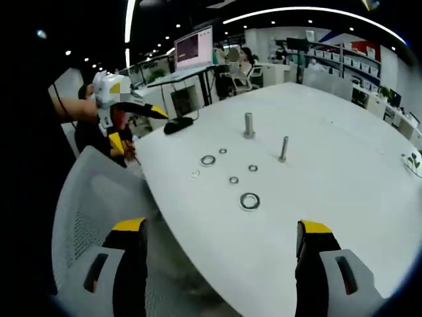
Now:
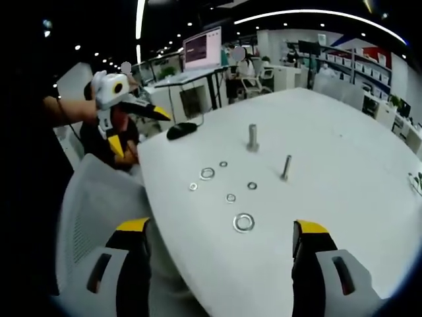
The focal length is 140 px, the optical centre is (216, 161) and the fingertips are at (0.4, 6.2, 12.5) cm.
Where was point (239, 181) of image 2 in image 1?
[240, 165]
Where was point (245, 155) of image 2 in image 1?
[243, 142]
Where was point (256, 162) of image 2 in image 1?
[254, 147]
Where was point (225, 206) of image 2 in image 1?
[229, 187]
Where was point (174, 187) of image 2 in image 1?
[176, 176]
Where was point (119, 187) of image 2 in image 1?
[121, 180]
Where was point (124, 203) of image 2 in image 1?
[127, 196]
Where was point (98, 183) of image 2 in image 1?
[100, 177]
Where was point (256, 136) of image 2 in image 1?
[252, 124]
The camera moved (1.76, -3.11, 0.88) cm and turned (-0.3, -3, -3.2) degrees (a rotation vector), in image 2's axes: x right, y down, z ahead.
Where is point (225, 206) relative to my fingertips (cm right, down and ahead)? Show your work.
In image 1: (229, 187)
Lens distortion: small
Corrected for the turn = (229, 187) rotated by (0.3, 3, 3.2) degrees = (235, 187)
Shift in y = 187 - 206 = -19 px
Pixels from centre = 187 - 161 = 26 px
Depth = (focal length * move down - pixels from centre * move ahead) / shift = (140 * (-3.11) - 26 * 0.88) / (-19) = (-435.4 - 22.88) / (-19) = -458.28 / (-19) = 24.1 cm
Right of the camera ≈ 1.7 cm
Down from the camera ≈ 8.0 cm
Offset = (right, down, depth) - fingertips = (1.7, 8.0, 24.1) - (0.4, 6.2, 12.5) = (1.3, 1.8, 11.6) cm
Between the fingers? no
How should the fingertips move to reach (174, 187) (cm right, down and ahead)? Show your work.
In image 1: (176, 176)
Lens distortion: too large to triangulate
Depth ≈ 29.5 cm
Right of the camera ≈ -9.2 cm
Down from the camera ≈ 5.9 cm
Offset = (right, down, depth) - fingertips = (-9.2, 5.9, 29.5) - (0.4, 6.2, 12.5) = (-9.6, -0.3, 17.0) cm
Between the fingers? no
